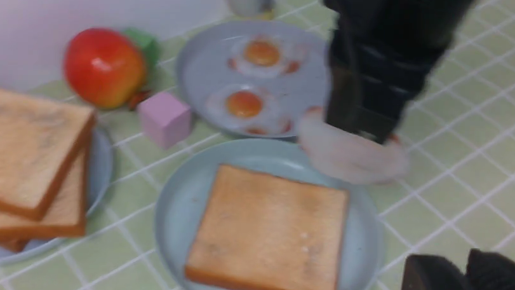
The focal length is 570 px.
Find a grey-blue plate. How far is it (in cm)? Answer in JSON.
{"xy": [300, 89], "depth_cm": 60.1}
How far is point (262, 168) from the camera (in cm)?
52.1
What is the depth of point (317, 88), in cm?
60.4
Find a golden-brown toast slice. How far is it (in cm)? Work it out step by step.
Pixel: (266, 245)
Endpoints: (202, 218), (339, 254)
Size in the image = √((339 − 202)² + (254 − 218)²) = 142 px
Real size ≈ 10.9 cm
Depth = focal length × real size ÷ size in the image = 570 × 10.9 ÷ 142 = 43.8 cm
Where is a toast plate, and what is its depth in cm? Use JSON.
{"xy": [272, 156], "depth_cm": 52.2}
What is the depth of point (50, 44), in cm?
56.6
